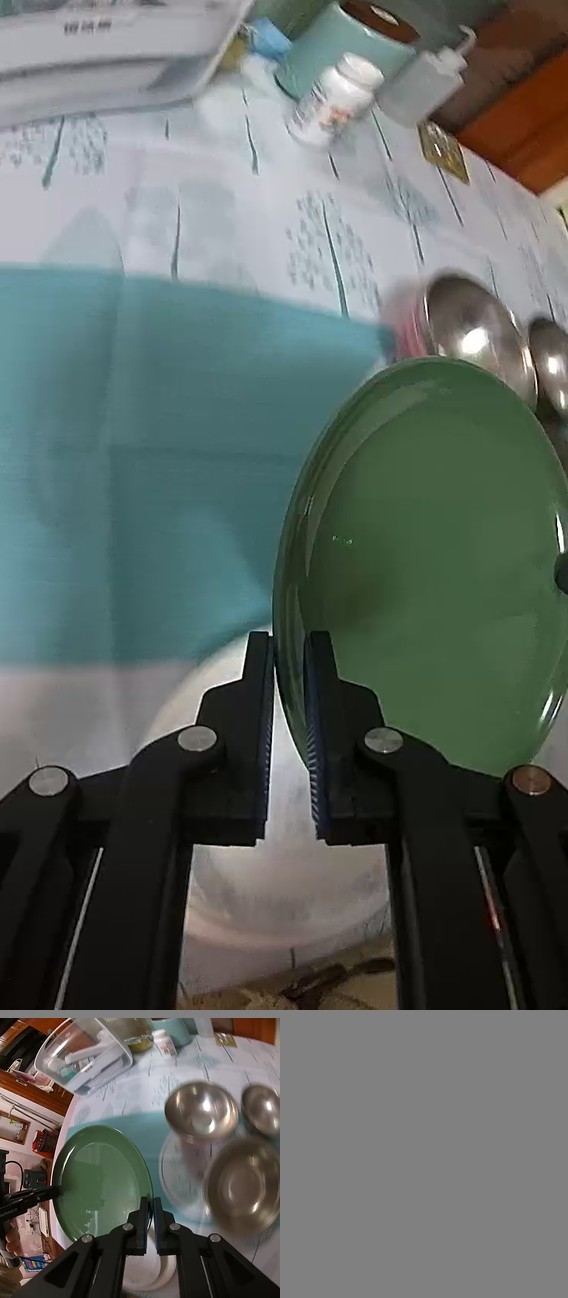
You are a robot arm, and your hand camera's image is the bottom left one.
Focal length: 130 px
Work out how far the white plate at column 149, row 1267 is from the camera's viewpoint. A rough figure will do.
About 21 centimeters.

How much distance separates the camera from the spot at column 255, row 1116? A rough figure will do.
Roughly 16 centimeters from the viewpoint.

Can you estimate how far the white plate at column 149, row 1267 is from the spot at column 255, row 1116? A rough figure will do.
I'd say 37 centimeters.

Distance of the spot at column 217, row 1098 from the lens? A rough figure will do.
18 centimeters.

